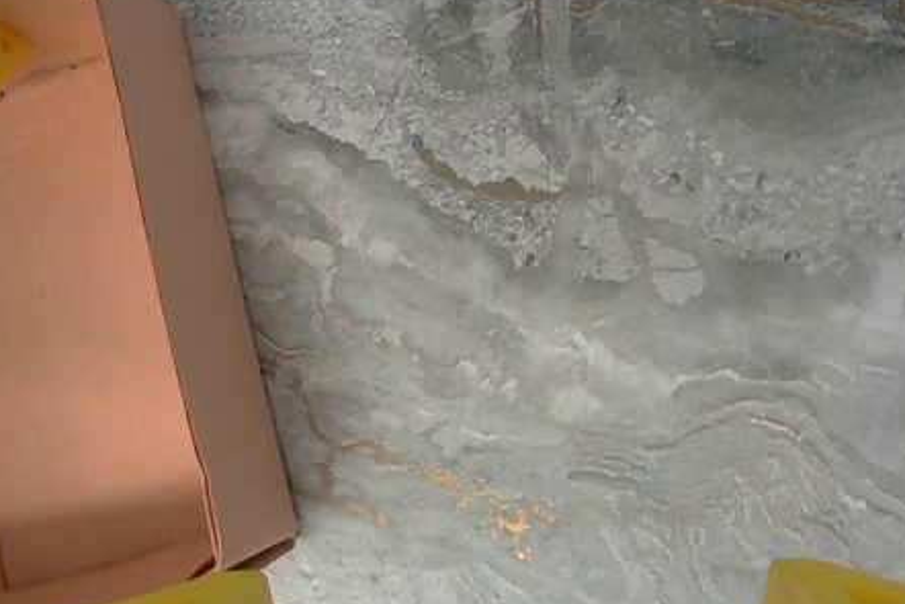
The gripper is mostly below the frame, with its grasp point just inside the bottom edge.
the paper box located at (46, 320) offset from the gripper tips along pointing direction: 13.5 centimetres
gripper lateral delta to the paper box located at (46, 320): left: 13.3 centimetres
